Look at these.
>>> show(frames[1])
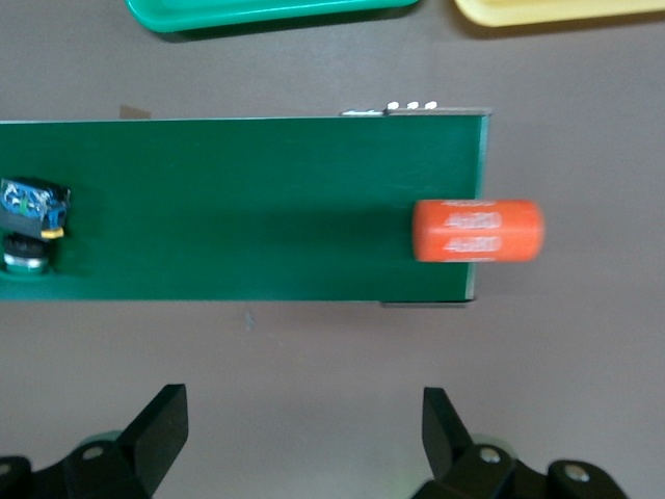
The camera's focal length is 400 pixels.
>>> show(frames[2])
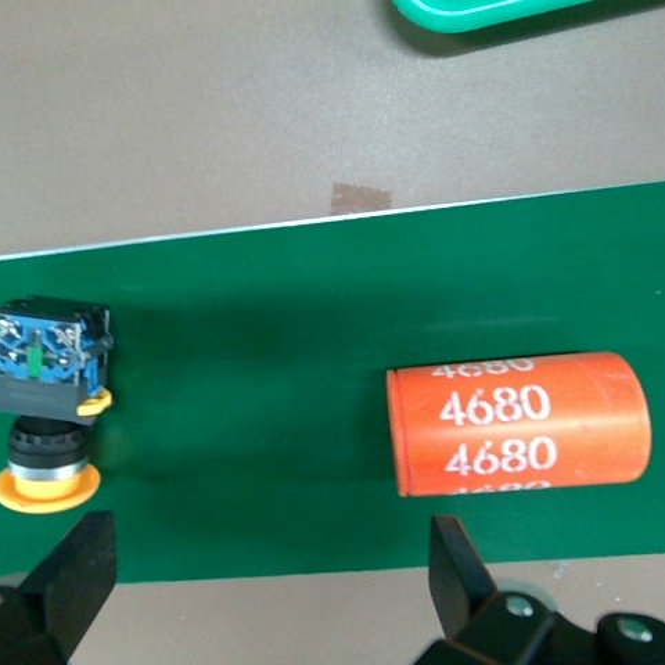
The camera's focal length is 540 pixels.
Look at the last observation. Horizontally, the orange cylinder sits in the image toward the right.
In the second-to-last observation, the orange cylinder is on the right.
